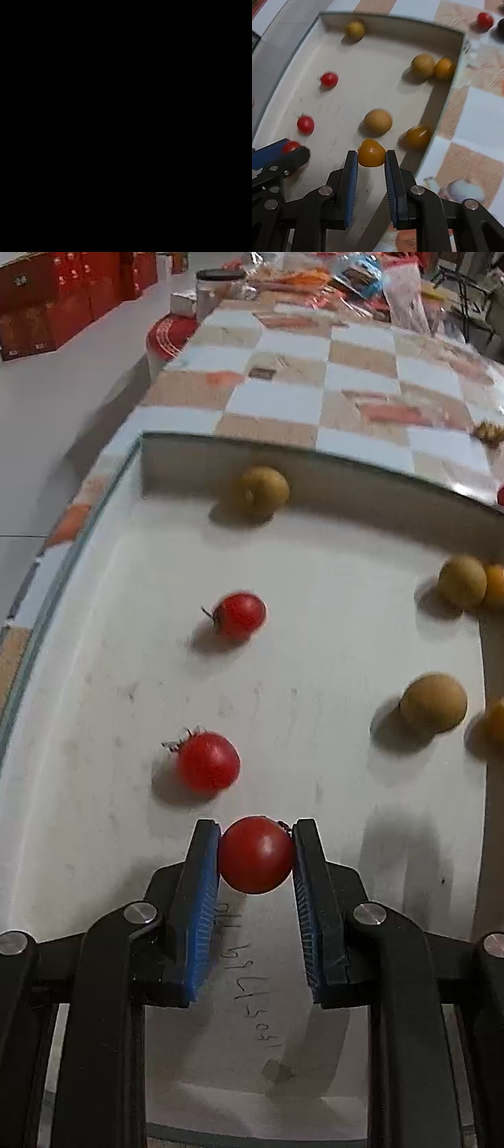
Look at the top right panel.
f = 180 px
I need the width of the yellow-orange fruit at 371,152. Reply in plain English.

In reality, the yellow-orange fruit at 371,152 is 18 millimeters wide.

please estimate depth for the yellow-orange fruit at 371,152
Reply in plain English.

In camera coordinates, the yellow-orange fruit at 371,152 has a depth of 117 millimeters.

